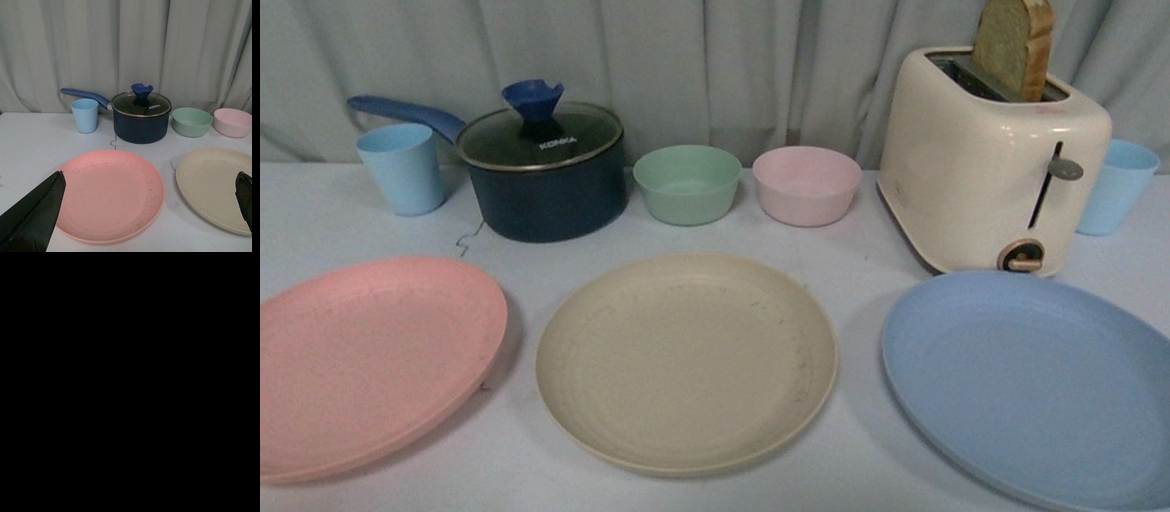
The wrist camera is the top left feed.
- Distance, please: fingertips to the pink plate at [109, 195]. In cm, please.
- 33.8 cm
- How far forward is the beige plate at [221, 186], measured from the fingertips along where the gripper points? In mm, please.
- 244 mm
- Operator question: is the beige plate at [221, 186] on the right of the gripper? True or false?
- true
